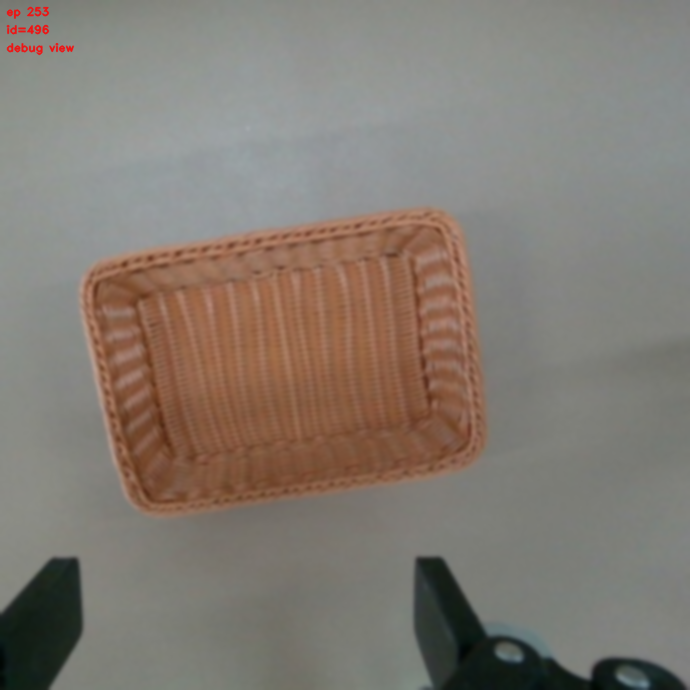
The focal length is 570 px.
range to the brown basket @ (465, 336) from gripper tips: 15.3 inches
